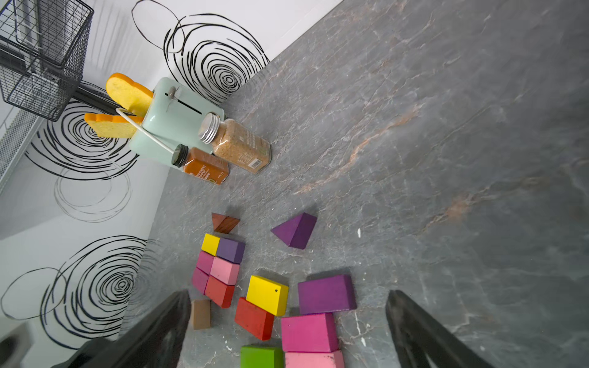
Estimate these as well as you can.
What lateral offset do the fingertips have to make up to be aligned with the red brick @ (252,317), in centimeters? left: 5 centimetres
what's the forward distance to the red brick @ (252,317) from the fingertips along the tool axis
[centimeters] 10 centimetres
